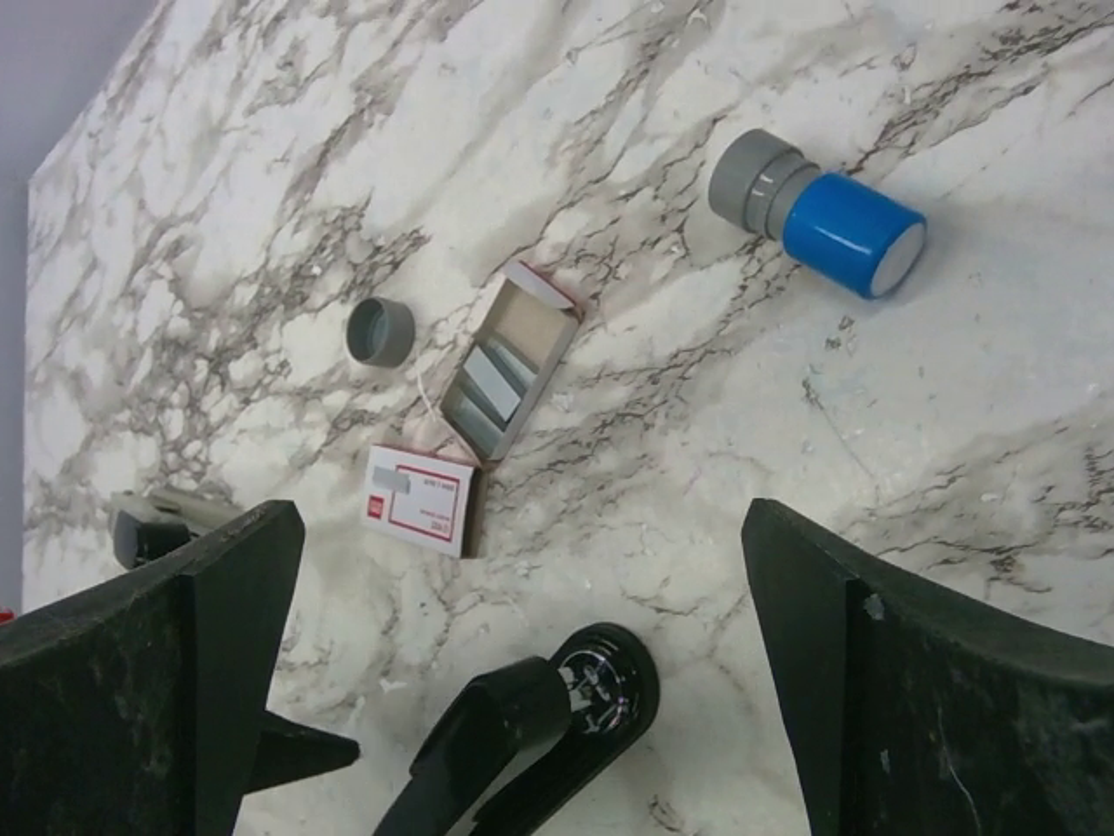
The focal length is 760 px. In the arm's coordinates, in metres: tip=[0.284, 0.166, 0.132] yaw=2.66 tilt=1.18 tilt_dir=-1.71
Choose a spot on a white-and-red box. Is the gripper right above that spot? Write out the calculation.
White-and-red box: at (420, 486)
Where the gripper would land: (774, 533)
Error right in the picture ≈ -0.154 m
Error up in the picture ≈ 0.025 m
Picture right, in the arm's axes = (cos(yaw), sin(yaw)) = (cos(2.66), sin(2.66)) = (-0.886, 0.463)
Picture up, in the arm's axes = (-sin(yaw), cos(yaw)) = (-0.463, -0.886)
Move = error right · picture right + error up · picture up = -0.154 · (-0.886, 0.463) + 0.025 · (-0.463, -0.886) = (0.125, -0.093) m
Target = tip + move = (0.284, 0.166) + (0.125, -0.093) = (0.409, 0.073) m
Length of the move = √(0.125² + (-0.093)²) = 0.156 m
Lined up (within 0.02 m)? 0.156 ≥ 0.02, so no
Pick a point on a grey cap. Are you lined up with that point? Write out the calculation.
Grey cap: at (765, 173)
Where the gripper would land: (774, 533)
Error right in the picture ≈ 0.018 m
Error up in the picture ≈ 0.104 m
Picture right, in the arm's axes = (cos(yaw), sin(yaw)) = (cos(2.66), sin(2.66)) = (-0.886, 0.463)
Picture up, in the arm's axes = (-sin(yaw), cos(yaw)) = (-0.463, -0.886)
Move = error right · picture right + error up · picture up = 0.018 · (-0.886, 0.463) + 0.104 · (-0.463, -0.886) = (-0.064, -0.084) m
Target = tip + move = (0.284, 0.166) + (-0.064, -0.084) = (0.220, 0.082) m
Length of the move = √((-0.064)² + (-0.084)²) = 0.106 m
Lined up (within 0.02 m)? 0.106 ≥ 0.02, so no
